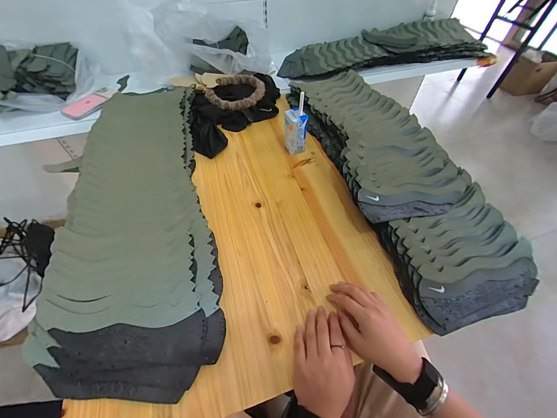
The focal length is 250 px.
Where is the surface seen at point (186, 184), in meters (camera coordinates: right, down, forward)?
(-0.198, -0.054, 0.547)

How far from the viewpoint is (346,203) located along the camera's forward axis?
22.89 inches

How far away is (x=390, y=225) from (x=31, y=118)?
1.056m

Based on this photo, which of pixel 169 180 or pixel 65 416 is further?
pixel 169 180

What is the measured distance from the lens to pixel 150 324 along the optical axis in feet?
1.265

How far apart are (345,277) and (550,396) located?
1.435m

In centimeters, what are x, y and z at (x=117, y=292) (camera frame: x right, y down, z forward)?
(-26.2, 13.6, 41.4)

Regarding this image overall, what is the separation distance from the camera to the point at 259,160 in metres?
0.670

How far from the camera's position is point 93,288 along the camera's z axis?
418mm

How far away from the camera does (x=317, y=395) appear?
1.146ft

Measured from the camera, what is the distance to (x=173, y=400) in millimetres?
354

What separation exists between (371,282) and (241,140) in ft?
1.645

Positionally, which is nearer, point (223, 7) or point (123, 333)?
point (123, 333)

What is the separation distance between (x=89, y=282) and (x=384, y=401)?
0.628 metres

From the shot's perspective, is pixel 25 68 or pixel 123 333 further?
pixel 25 68

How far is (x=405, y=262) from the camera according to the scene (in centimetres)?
46.0

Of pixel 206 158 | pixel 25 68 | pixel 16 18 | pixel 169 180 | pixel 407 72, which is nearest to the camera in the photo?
pixel 169 180

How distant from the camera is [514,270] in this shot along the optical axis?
19.04 inches

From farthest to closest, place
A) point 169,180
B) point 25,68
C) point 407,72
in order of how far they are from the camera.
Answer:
point 407,72
point 25,68
point 169,180

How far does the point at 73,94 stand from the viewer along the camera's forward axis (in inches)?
32.24

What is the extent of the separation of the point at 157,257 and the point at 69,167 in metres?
0.384

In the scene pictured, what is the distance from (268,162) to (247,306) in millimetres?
367

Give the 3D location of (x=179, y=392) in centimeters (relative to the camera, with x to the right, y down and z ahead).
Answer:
(-13.9, 25.8, 35.6)
